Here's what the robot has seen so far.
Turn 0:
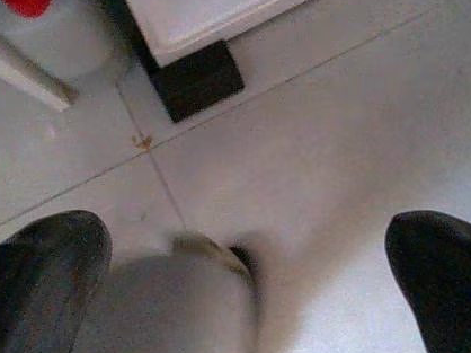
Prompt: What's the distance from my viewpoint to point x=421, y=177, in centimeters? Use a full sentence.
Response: Judging by eye, point x=421, y=177 is 61.2 cm from the camera.

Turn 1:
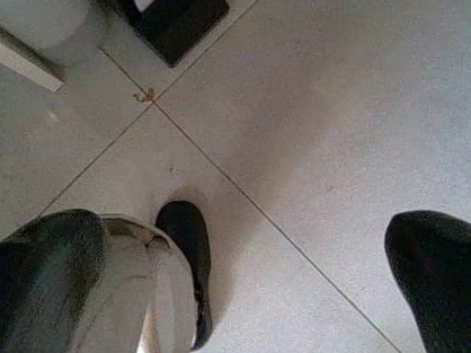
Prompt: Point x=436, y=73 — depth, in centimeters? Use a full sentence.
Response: The distance from the camera to point x=436, y=73 is 61.2 cm.

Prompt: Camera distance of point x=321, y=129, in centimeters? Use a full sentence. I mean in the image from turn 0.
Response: Along the camera's viewing axis, point x=321, y=129 is 61.3 cm out.

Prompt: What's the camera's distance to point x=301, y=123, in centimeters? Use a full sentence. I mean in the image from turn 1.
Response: Looking through the camera, point x=301, y=123 is about 60.5 cm away.

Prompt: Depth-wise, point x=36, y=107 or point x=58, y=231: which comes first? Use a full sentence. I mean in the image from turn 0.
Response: Weighing point x=36, y=107 against point x=58, y=231 for camera distance, the nearer is point x=58, y=231.

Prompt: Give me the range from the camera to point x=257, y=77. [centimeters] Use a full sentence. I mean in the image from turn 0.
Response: From where the picture was taken, point x=257, y=77 is about 61.1 cm away.

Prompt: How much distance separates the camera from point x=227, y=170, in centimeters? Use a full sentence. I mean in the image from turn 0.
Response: Seen from the camera, point x=227, y=170 lies at a depth of 61.3 cm.

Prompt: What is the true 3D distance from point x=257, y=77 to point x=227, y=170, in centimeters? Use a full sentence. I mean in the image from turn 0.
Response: Taking depth into account, point x=257, y=77 and point x=227, y=170 are 13.1 cm apart.

